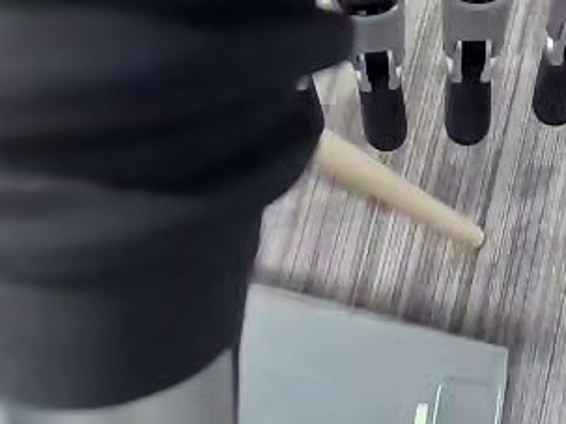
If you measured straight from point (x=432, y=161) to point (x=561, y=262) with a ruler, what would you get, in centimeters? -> 17.6 centimeters
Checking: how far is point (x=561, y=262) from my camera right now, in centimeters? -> 47.0 centimeters
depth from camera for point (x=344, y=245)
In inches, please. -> 25.2 inches
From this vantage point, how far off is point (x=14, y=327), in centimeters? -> 6.5 centimeters
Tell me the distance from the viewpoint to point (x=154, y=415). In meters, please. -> 0.073 meters
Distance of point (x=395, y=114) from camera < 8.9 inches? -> yes
